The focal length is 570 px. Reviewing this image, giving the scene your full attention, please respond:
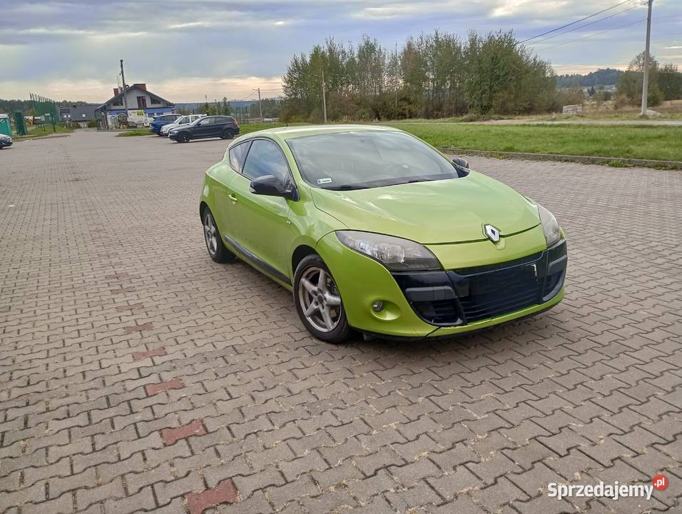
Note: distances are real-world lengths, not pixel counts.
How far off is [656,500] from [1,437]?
3.44 meters

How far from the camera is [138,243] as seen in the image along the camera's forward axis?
820cm

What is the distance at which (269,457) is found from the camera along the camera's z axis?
9.80 feet

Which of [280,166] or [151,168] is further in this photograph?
[151,168]

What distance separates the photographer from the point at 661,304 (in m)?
4.88

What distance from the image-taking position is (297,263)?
15.1ft

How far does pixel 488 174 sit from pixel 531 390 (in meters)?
11.0

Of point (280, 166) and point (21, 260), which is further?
point (21, 260)

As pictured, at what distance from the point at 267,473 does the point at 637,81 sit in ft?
187

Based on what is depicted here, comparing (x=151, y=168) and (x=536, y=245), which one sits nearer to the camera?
(x=536, y=245)

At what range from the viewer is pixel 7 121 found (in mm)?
53344

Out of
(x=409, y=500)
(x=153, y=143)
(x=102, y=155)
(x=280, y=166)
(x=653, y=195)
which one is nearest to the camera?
(x=409, y=500)

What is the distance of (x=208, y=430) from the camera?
3.26 metres

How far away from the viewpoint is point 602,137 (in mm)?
18281

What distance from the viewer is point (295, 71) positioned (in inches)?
2749

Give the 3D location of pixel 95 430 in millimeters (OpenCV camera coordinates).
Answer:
(-1417, 1004, 3311)

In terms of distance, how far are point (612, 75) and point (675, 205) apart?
173ft

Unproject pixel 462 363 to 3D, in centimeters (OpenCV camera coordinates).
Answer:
(84, 73, 395)

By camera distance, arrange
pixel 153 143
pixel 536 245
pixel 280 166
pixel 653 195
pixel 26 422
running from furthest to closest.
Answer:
pixel 153 143
pixel 653 195
pixel 280 166
pixel 536 245
pixel 26 422

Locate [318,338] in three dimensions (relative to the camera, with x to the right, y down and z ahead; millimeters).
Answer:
(-174, 631, 4426)

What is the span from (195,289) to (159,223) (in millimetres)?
4133

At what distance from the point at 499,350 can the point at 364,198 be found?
150cm

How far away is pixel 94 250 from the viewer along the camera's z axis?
7.88 m
